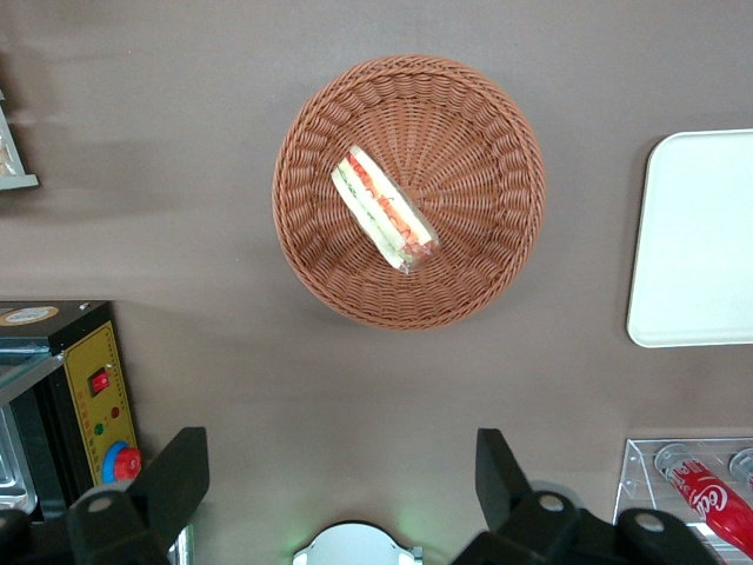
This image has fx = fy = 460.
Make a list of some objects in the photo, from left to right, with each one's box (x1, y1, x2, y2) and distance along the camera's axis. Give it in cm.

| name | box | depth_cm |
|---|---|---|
| black yellow machine | [0, 301, 141, 520] | 49.9 |
| brown wicker basket | [273, 55, 545, 330] | 51.2 |
| wrapped sandwich | [332, 146, 439, 273] | 43.6 |
| clear plastic bin | [613, 437, 753, 564] | 66.8 |
| white rectangular tray | [627, 129, 753, 347] | 56.7 |
| red soda bottle | [654, 444, 753, 558] | 53.5 |

